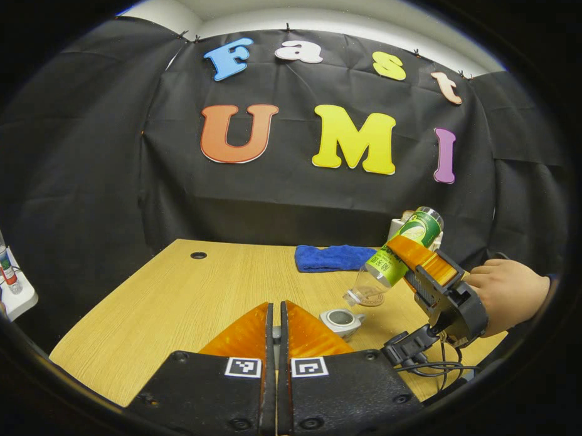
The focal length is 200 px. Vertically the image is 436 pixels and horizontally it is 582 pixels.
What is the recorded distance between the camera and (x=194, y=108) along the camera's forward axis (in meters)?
0.640

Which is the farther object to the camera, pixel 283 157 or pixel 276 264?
pixel 283 157

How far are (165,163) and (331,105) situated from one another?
705 mm

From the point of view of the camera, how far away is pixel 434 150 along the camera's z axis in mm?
694

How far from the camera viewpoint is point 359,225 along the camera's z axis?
746mm

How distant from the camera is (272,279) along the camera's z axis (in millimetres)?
492

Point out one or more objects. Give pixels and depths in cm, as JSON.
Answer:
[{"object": "teapot", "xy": [340, 319], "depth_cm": 27.5}, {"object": "bottle", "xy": [383, 267], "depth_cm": 22.5}]

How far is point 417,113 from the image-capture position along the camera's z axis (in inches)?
26.39

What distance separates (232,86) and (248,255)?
78.1cm

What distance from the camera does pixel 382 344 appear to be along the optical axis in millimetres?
258

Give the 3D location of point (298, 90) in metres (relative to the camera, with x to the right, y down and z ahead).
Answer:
(0.042, -0.592, 0.666)

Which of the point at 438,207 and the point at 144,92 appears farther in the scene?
the point at 438,207

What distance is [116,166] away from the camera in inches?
19.83

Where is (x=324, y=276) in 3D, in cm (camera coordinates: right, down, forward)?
(9.6, 18.4, 53.2)

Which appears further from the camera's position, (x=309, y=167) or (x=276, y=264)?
(x=309, y=167)

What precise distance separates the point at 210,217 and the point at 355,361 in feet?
2.424

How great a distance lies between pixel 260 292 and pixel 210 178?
1.653 ft

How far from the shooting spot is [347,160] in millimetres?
704
